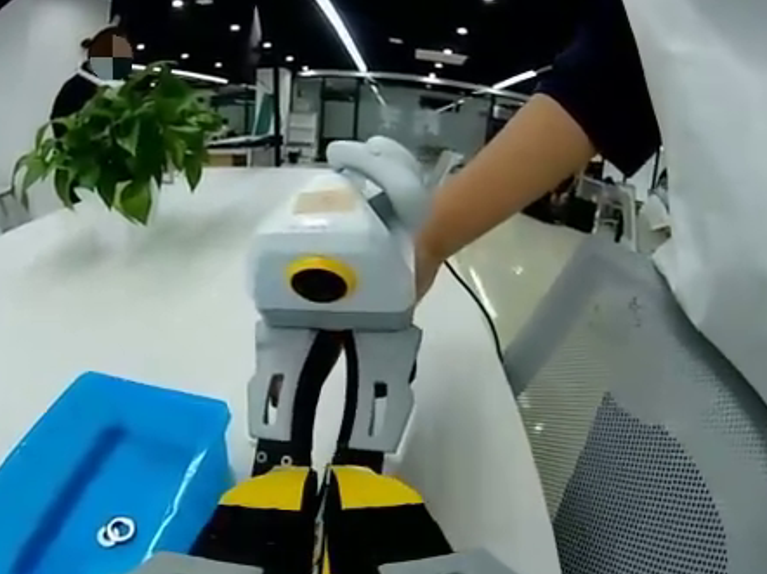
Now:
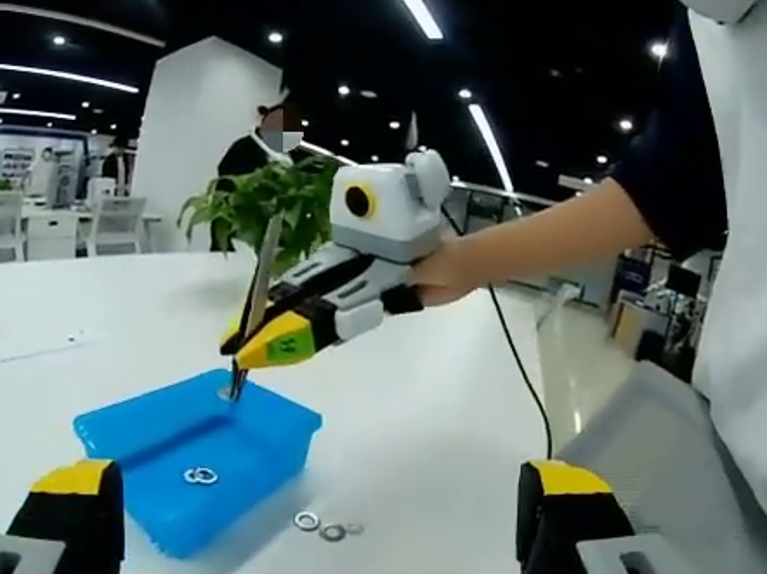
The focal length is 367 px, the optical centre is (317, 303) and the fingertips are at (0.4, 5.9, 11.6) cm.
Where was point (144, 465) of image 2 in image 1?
[50, 546]
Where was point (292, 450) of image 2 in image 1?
[208, 455]
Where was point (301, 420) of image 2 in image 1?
[204, 414]
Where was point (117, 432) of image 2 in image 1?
[2, 522]
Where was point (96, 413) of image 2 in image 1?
out of view
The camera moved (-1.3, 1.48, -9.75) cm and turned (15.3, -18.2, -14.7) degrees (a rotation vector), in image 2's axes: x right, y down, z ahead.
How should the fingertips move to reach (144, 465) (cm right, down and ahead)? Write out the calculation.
Same point in image 1: (50, 546)
Lens distortion: too large to triangulate
Depth by eye ≈ 25.3 cm
Right of the camera ≈ -14.0 cm
Down from the camera ≈ 13.1 cm
Offset = (right, down, depth) - fingertips = (-14.0, 13.1, 25.3) - (0.4, 5.9, 11.6) = (-14.4, 7.2, 13.7) cm
If I closed now, would that point be between the fingertips? no
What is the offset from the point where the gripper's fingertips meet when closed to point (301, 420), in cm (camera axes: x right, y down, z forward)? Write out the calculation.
Same point in image 1: (204, 414)
Lens distortion: small
Without the rotation = (204, 414) rotated by (-15.3, 18.2, 14.7) degrees = (279, 501)
Parallax in y = 501 - 420 = 81 px
Pixels from centre = 501 - 303 = 198 px
Depth = (focal length · move down - pixels from centre · move ahead) / parallax = (367 · 1.48 - 198 · (-9.75)) / 81 = (543.16 - (-1930.5)) / 81 = 2473.66 / 81 = 30.5 cm
Right of the camera ≈ -1.4 cm
Down from the camera ≈ 10.1 cm
Offset = (right, down, depth) - fingertips = (-1.4, 10.1, 30.5) - (0.4, 5.9, 11.6) = (-1.8, 4.2, 18.9) cm
If I closed now, would that point be between the fingertips? no
